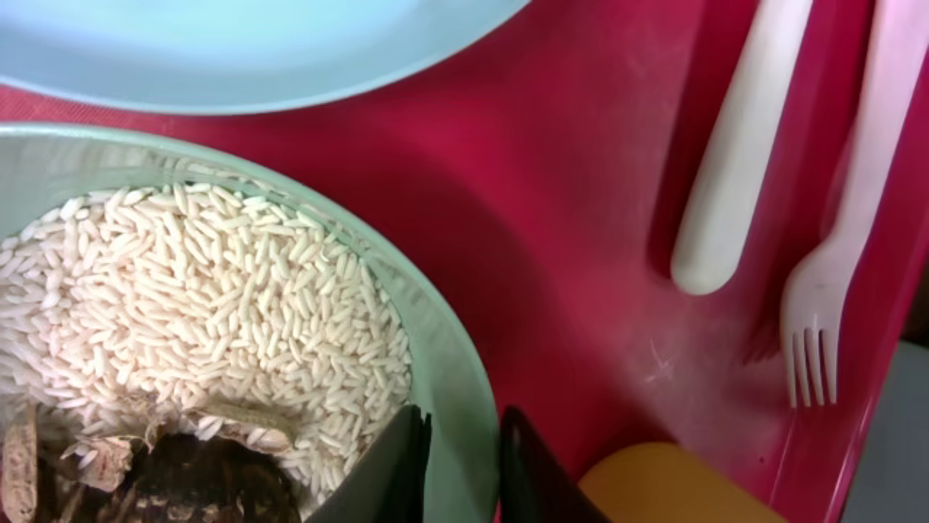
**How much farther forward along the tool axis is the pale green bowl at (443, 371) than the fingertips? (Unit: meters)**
0.008

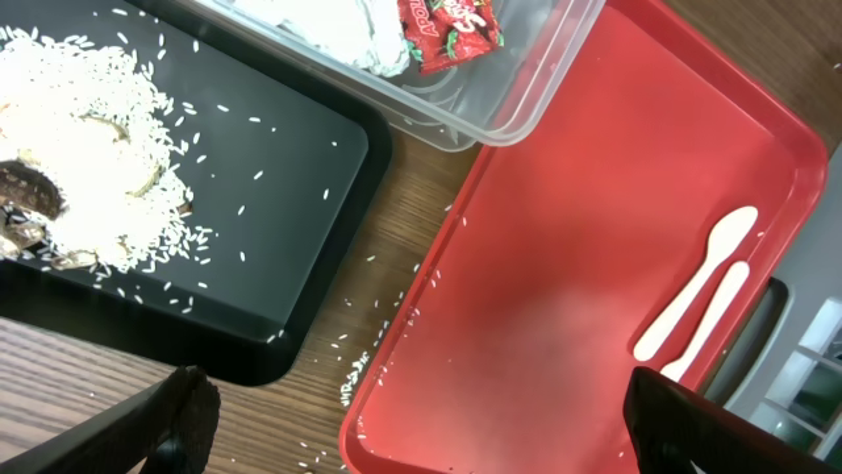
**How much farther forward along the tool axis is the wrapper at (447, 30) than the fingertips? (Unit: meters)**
0.181

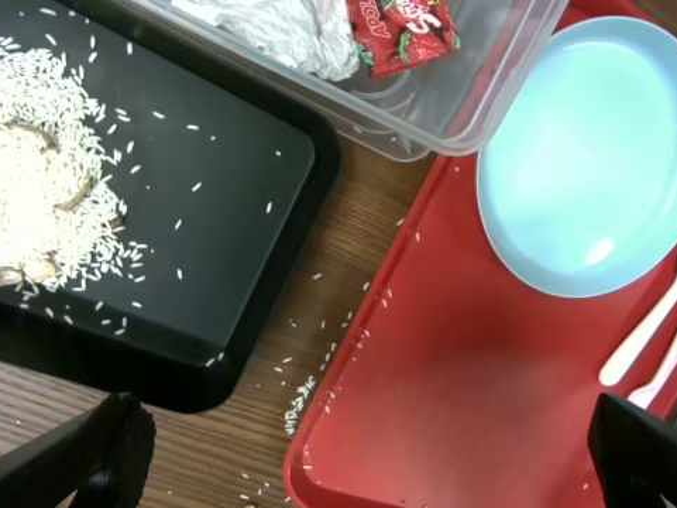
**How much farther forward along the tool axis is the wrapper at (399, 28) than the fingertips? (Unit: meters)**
0.181

